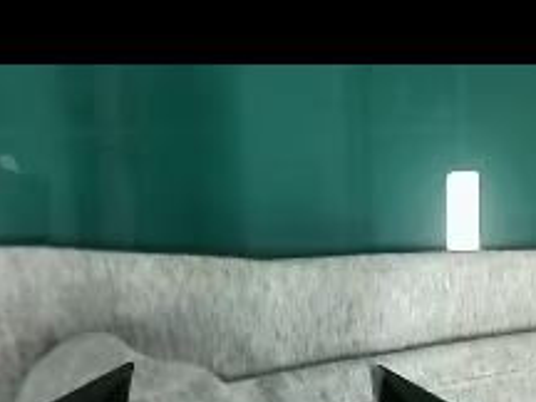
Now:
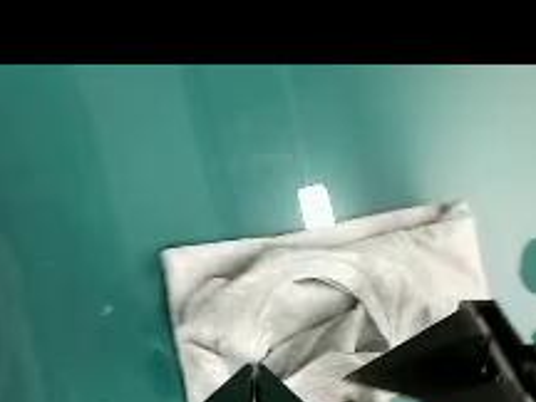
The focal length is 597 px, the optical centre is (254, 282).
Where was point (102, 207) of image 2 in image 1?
[11, 156]
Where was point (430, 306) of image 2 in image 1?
out of view
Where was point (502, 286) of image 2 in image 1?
out of view
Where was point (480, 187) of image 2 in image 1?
out of view
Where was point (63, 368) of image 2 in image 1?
out of view
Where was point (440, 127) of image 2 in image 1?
out of view
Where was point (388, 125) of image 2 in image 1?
out of view
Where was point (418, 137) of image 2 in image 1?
out of view
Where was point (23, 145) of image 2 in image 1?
out of view
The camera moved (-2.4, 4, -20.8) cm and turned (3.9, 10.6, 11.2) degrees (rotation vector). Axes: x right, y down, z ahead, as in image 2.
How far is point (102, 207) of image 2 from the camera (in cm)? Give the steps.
In image 1: (11, 156)
Lens distortion: small
Corrected for the turn = (11, 156) rotated by (-3.9, -10.6, -11.2) degrees = (-145, 252)
Parallax in x = -145 - 102 = -247 px
Pixels from centre = -145 - 254 = -399 px
Depth = (focal length * move right - pixels from centre * move ahead) / parallax = (597 * (-2.4) - (-399) * (-20.8)) / (-247) = (-1432.8 - 8299.2) / (-247) = -9732 / (-247) = 39.4 cm
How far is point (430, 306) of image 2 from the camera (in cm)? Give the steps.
In image 1: out of view, so can't triangulate
Depth ~ 50.7 cm
